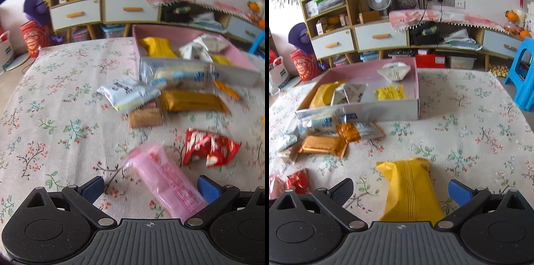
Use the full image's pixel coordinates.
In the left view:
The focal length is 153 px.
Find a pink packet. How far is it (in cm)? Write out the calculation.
Pixel: (167, 183)
Edge pixels: (151, 192), (180, 169)
Apparent size = √((180 - 151)² + (192 - 169)²) = 37 px
True size ≈ 3.5 cm
Distance = focal length × true size / apparent size = 153 × 3.5 / 37 = 14.5 cm
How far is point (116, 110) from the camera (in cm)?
20.5
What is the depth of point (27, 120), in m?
0.186
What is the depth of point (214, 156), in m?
0.147
